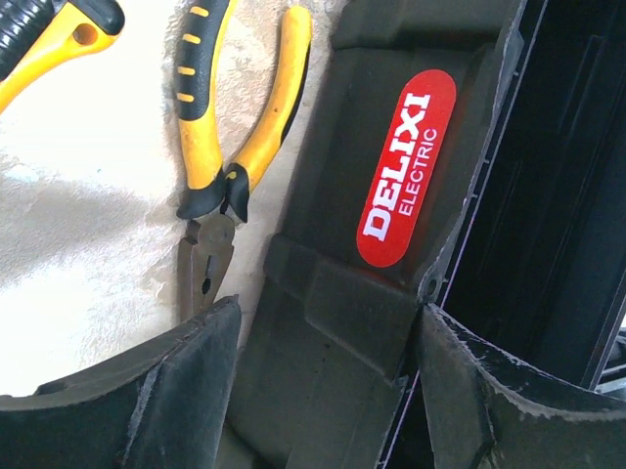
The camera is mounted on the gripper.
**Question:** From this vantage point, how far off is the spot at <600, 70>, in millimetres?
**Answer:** 248

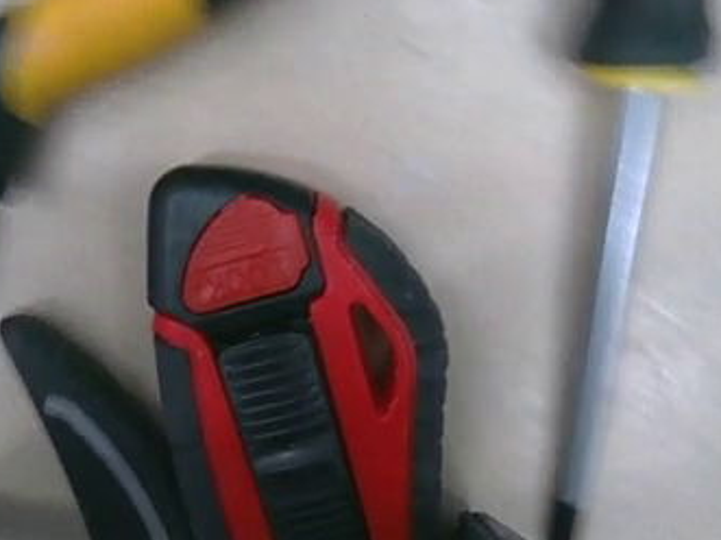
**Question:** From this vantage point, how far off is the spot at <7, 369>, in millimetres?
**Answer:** 140

